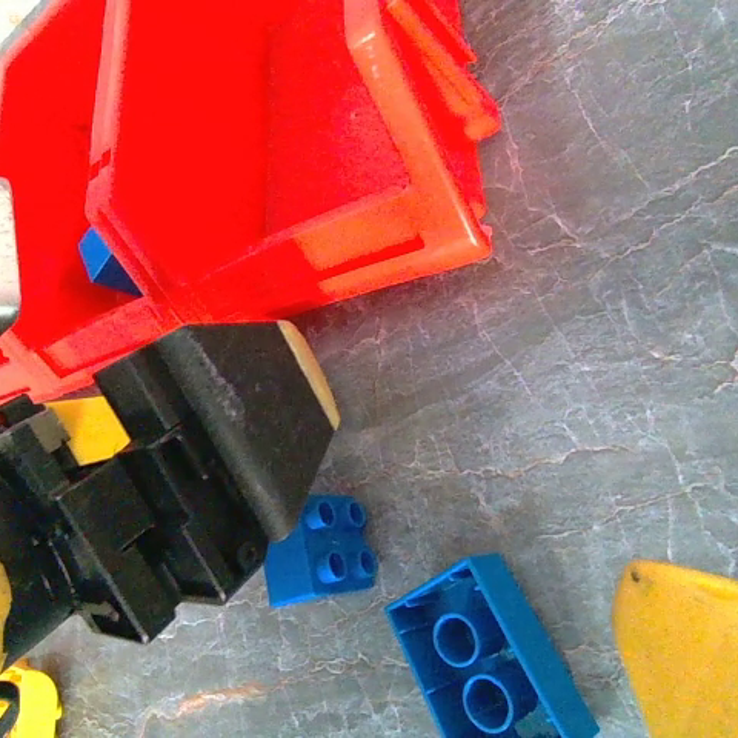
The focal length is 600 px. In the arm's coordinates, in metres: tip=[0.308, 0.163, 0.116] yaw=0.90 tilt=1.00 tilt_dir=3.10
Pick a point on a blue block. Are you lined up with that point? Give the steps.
Blue block: pixel (491, 672)
Where the gripper would land, going straight down: (559, 569)
Offset right in the image ≈ -0.013 m
Offset up in the image ≈ -0.024 m
Image right, in the arm's axes = (cos(yaw), sin(yaw)) = (cos(0.90), sin(0.90)) = (0.622, 0.783)
Image up, in the arm's axes = (-sin(yaw), cos(yaw)) = (-0.783, 0.622)
Move = offset right × image right + offset up × image up = -0.013 × (0.622, 0.783) + (-0.024) × (-0.783, 0.622) = (0.011, -0.025) m
New position = tip + move = (0.308, 0.163) + (0.011, -0.025) = (0.319, 0.138) m
Distance to move = √(0.011² + (-0.025)²) = 0.027 m
Lined up (within 0.02 m)? 0.027 ≥ 0.02, so no
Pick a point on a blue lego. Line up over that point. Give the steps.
Blue lego: pixel (105, 269)
Where the gripper would land, going straight down: (559, 569)
Offset right in the image ≈ -0.192 m
Offset up in the image ≈ 0.139 m
Image right, in the arm's axes = (cos(yaw), sin(yaw)) = (cos(0.90), sin(0.90)) = (0.622, 0.783)
Image up, in the arm's axes = (-sin(yaw), cos(yaw)) = (-0.783, 0.622)
Move = offset right × image right + offset up × image up = -0.192 × (0.622, 0.783) + 0.139 × (-0.783, 0.622) = (-0.228, -0.064) m
New position = tip + move = (0.308, 0.163) + (-0.228, -0.064) = (0.080, 0.099) m
Distance to move = √((-0.228)² + (-0.064)²) = 0.237 m
Lined up before the move (within 0.02 m)? 0.237 ≥ 0.02, so no
